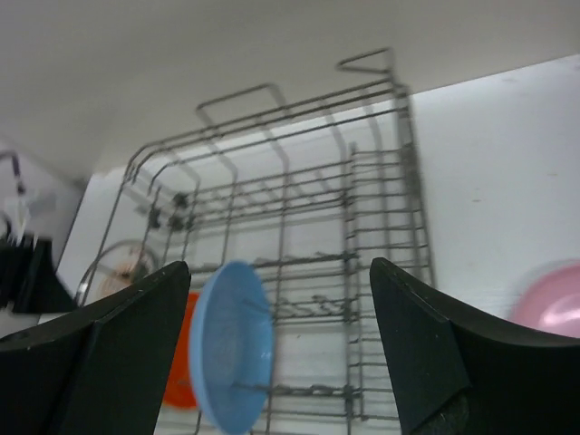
**Question:** If the camera were level and pointing due north, would the pink plate seen at (548,308) be toward the west or east?
**Answer:** East

**Question:** Should someone behind the camera, looking the same way, grab the pink plate seen at (548,308) with their left or right hand to avoid reaching across their body?
**Answer:** Right

